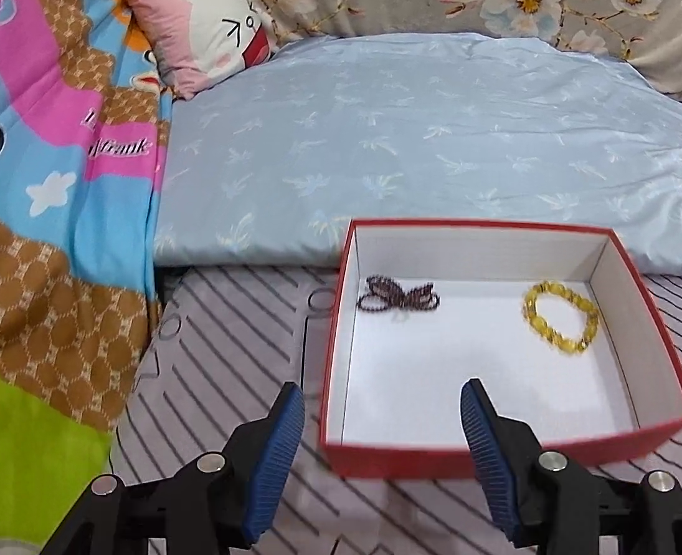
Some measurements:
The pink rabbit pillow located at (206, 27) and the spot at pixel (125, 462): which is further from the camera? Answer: pink rabbit pillow located at (206, 27)
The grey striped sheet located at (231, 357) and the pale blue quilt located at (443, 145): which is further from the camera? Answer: pale blue quilt
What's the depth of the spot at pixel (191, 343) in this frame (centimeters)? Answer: 30.8
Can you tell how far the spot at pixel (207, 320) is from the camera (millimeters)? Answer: 325
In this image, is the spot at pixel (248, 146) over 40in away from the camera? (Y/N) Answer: N.
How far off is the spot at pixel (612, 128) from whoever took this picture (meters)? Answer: 0.502
